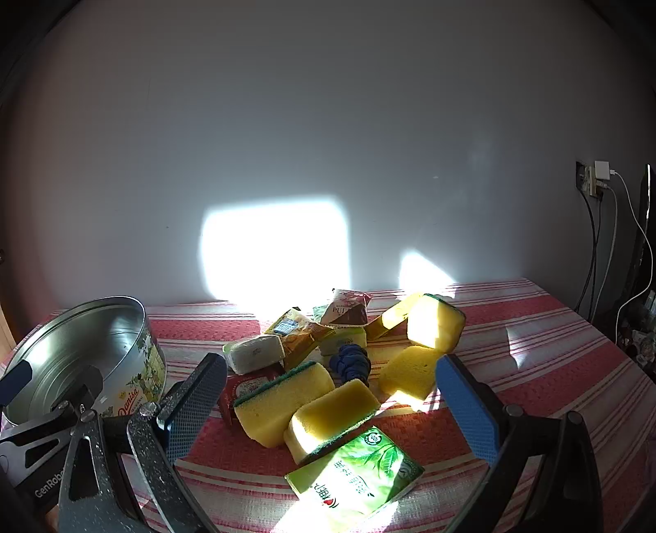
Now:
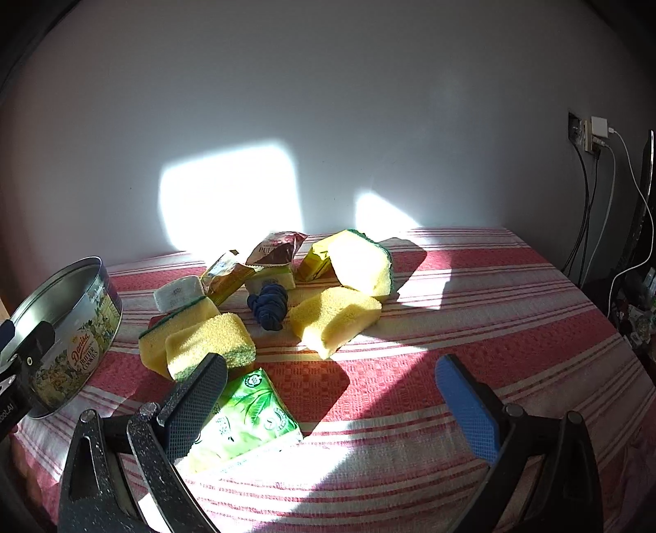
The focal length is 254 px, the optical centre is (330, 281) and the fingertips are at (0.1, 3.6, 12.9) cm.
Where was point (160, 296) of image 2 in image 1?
[236, 355]
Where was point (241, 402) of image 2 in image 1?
[370, 460]
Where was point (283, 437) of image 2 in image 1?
[413, 481]
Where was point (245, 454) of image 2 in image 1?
[385, 504]
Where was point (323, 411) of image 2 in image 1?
[426, 455]
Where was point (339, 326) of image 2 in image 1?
[428, 381]
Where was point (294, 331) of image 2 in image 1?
[381, 388]
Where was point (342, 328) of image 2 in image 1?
[429, 383]
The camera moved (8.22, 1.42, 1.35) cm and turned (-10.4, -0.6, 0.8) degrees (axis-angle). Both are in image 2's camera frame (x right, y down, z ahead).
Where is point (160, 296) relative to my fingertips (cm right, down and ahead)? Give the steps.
In image 1: (236, 355)
Lens distortion: too large to triangulate
Depth by eye ≈ 19.8 cm
Right of the camera ≈ -15.9 cm
Down from the camera ≈ 1.4 cm
From the fingertips = (right, down, depth) - fingertips = (-15.9, 1.4, 19.8) - (0.1, 3.6, 12.9) = (-16.0, -2.2, 6.9) cm
Between the fingers? no
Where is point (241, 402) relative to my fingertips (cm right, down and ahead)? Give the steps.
In image 1: (370, 460)
Lens distortion: too large to triangulate
Depth by eye ≈ 13.5 cm
Right of the camera ≈ -5.4 cm
Down from the camera ≈ 7.4 cm
From the fingertips = (right, down, depth) - fingertips = (-5.4, 7.4, 13.5) - (0.1, 3.6, 12.9) = (-5.5, 3.8, 0.6) cm
Between the fingers? no
